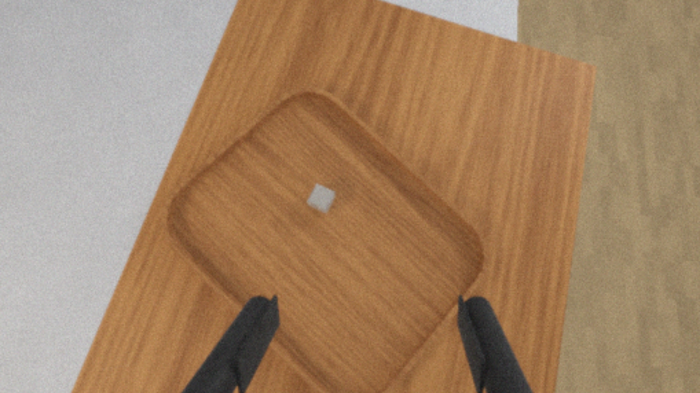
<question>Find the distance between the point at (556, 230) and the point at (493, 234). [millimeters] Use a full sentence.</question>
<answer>The estimated distance from the point at (493, 234) to the point at (556, 230) is 73 millimetres.</answer>
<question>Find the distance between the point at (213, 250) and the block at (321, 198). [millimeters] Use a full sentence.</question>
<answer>The estimated distance from the block at (321, 198) to the point at (213, 250) is 115 millimetres.</answer>
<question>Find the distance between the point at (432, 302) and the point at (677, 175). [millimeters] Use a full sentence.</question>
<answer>The estimated distance from the point at (677, 175) to the point at (432, 302) is 1450 millimetres.</answer>
